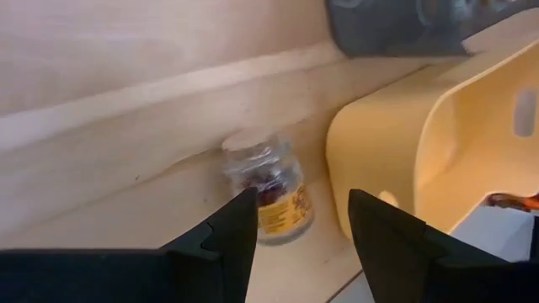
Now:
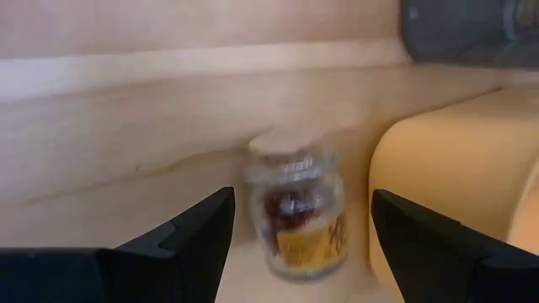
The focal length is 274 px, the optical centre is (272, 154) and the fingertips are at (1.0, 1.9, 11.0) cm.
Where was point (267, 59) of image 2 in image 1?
[226, 75]
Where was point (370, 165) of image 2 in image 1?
[326, 143]
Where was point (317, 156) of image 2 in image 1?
[274, 146]
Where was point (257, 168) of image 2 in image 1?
[231, 162]
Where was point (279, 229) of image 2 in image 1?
[255, 205]
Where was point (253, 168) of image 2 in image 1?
[228, 163]
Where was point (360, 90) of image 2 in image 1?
[307, 87]
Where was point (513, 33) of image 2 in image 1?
[425, 18]
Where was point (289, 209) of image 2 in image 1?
[260, 188]
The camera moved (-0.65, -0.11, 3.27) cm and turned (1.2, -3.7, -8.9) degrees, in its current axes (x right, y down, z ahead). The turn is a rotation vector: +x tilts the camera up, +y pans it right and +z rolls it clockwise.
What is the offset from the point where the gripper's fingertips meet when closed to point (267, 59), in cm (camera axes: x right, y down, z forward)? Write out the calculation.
Match in image 1: (226, 75)
Lens distortion: small
With the camera's turn undone = (226, 75) rotated by (-1.2, 3.7, 8.9) degrees = (256, 77)
Parallax in y = 77 − 59 = 18 px
Pixels from centre = 77 − 154 = -77 px
Depth = (focal length × move down − pixels from centre × move ahead) / parallax = (274 × (-0.11) − (-77) × 3.27) / 18 = (-30.14 − (-251.79)) / 18 = 221.65 / 18 = 12.3 cm
Right of the camera = (x − centre x) × depth / focal length = (267 − 272) × 12.3 / 274 = -0.2 cm
Down from the camera = (y − centre y) × depth / focal length = (59 − 154) × 12.3 / 274 = -4.3 cm
Offset = (right, down, depth) − fingertips = (-0.2, -4.3, 12.3) − (1.0, 1.9, 11.0) = (-1.2, -6.2, 1.3) cm
Between the fingers? no
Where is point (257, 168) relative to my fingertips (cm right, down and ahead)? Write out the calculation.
Match in image 1: (231, 162)
Lens distortion: small
With the camera's turn undone = (231, 162) rotated by (-1.2, 3.7, 8.9) degrees = (248, 163)
Parallax in x = 248 − 257 = -9 px, too small to triangulate
Depth ≈ 10.8 cm
Right of the camera = (x − centre x) × depth / focal length = (257 − 272) × 10.8 / 274 = -0.6 cm
Down from the camera = (y − centre y) × depth / focal length = (168 − 154) × 10.8 / 274 = 0.6 cm
Offset = (right, down, depth) − fingertips = (-0.6, 0.6, 10.8) − (1.0, 1.9, 11.0) = (-1.6, -1.3, -0.2) cm
Between the fingers? maybe
